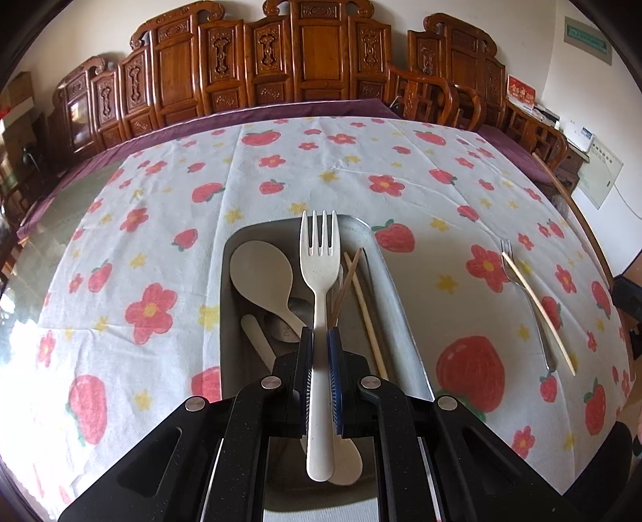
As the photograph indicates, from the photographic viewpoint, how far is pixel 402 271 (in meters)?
0.242

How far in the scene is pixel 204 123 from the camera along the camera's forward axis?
813 millimetres

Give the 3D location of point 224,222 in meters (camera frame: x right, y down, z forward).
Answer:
(-0.116, -0.062, 0.280)

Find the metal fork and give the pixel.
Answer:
(530, 305)

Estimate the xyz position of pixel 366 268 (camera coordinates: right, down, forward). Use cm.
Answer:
(4.1, -0.5, 21.9)

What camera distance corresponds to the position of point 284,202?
0.991 ft

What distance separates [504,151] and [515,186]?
1.819 ft

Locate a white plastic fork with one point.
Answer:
(320, 257)

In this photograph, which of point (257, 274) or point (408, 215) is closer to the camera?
point (257, 274)

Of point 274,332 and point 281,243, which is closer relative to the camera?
point 274,332

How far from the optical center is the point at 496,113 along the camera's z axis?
3.211ft

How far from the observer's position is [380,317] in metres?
0.204

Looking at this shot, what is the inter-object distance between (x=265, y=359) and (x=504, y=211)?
1.357 ft

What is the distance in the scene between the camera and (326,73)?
87.2 cm

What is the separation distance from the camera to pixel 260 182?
0.331m

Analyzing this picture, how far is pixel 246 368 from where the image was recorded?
178mm

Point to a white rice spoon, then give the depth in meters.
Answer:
[261,277], 0.200 meters

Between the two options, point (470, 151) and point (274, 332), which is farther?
point (470, 151)

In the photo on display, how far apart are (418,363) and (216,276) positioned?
0.199m

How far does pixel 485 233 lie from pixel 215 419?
355 millimetres

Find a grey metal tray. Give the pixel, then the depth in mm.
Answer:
[386,285], 176 mm
